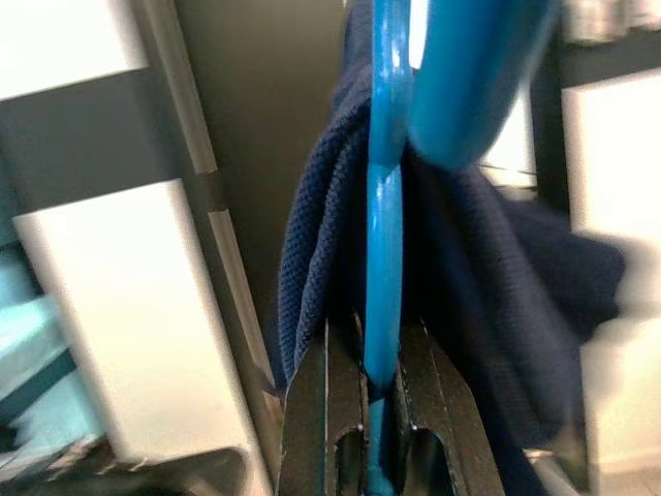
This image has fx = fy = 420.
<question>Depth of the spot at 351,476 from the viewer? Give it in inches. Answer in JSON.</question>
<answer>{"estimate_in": 2.5}</answer>
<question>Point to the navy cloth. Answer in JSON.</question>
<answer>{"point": [321, 249]}</answer>
